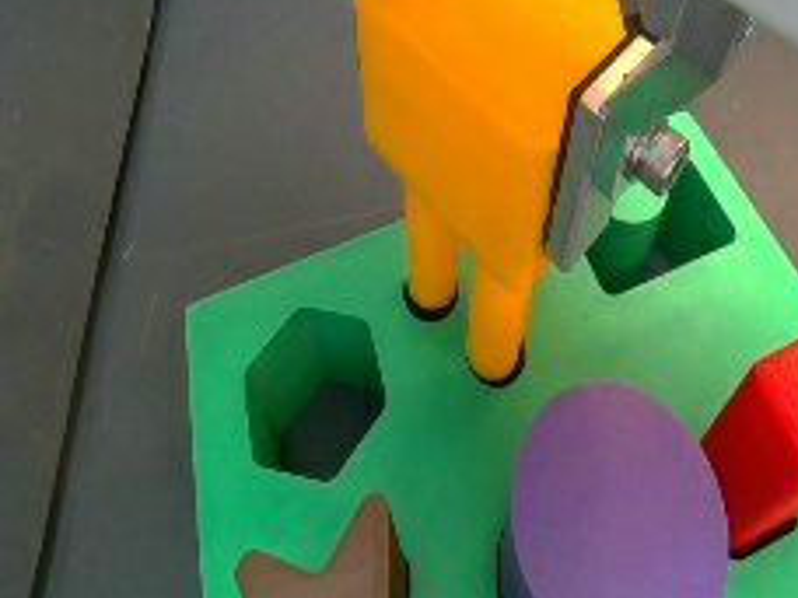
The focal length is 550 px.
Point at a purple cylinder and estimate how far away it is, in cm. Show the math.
Pixel: (614, 547)
Edge pixels: (505, 533), (726, 533)
Size in the image = 726 - 505 = 221 px
Physical size ~ 5.0 cm
Depth = focal length * physical size / size in the image = 550 * 5.0 / 221 = 12.4 cm
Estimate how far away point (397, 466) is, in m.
0.18
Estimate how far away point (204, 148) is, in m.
0.32
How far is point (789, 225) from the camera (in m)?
0.28
